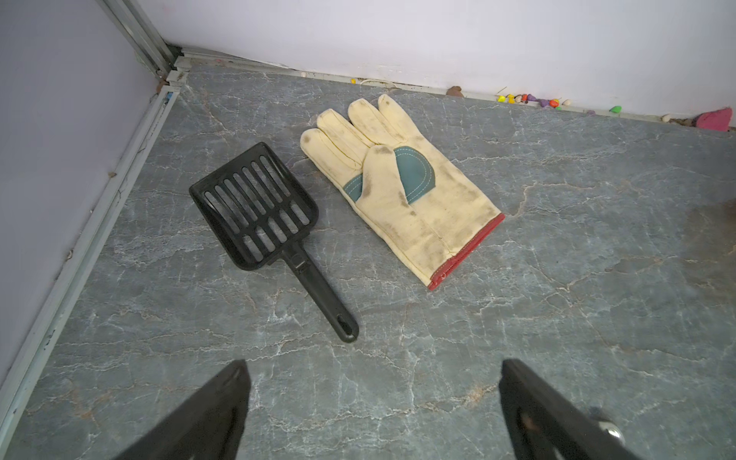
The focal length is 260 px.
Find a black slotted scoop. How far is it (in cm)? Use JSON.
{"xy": [259, 209], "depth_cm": 30.8}
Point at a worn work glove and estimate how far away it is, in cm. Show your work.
Position in the image: (433, 216)
Edges: (329, 109), (468, 254)
Span in the image = √((468 - 329)² + (254 - 109)²) = 201 px
Actual span ≈ 24.8 cm
Depth = focal length · actual span / span in the image = 260 · 24.8 / 201 = 32.1 cm
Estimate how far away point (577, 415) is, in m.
0.066
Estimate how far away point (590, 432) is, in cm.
6.1
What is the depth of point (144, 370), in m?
0.250
